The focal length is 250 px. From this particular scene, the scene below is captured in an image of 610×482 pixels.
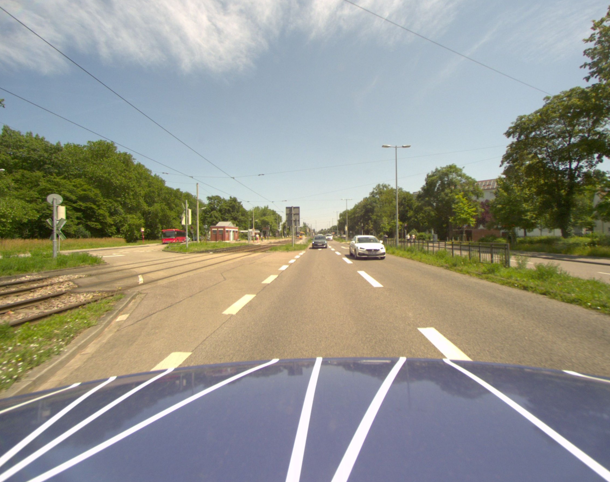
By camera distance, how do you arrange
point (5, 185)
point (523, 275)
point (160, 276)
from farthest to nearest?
point (5, 185)
point (160, 276)
point (523, 275)

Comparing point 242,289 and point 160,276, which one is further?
point 160,276

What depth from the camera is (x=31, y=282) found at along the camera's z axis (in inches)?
372

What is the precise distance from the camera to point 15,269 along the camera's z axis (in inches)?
394

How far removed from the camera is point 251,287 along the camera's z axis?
7.71 m

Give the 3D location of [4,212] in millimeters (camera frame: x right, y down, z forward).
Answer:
(-29102, -2793, 25940)

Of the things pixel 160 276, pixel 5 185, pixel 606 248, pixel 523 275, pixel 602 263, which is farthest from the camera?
pixel 5 185

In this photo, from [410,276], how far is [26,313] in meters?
10.7

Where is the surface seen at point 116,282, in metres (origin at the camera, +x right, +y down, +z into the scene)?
(-6.37, 1.39, 8.88)

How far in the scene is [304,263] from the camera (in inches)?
554

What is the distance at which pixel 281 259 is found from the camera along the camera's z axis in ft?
52.4

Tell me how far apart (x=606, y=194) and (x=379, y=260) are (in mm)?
13082

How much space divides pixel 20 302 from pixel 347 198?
46821mm

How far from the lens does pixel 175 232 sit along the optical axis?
2112 inches

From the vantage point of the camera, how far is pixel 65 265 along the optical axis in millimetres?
11291

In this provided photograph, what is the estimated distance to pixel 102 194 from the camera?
171 feet

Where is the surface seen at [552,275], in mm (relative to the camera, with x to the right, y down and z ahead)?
(6796, 963, 6357)

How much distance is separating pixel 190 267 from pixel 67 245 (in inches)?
973

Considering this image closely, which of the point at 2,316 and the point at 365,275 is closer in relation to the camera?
the point at 2,316

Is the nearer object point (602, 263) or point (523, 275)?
point (523, 275)

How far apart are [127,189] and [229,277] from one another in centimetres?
5917

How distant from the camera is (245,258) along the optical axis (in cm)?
1692

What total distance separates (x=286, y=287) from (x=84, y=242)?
3516 centimetres
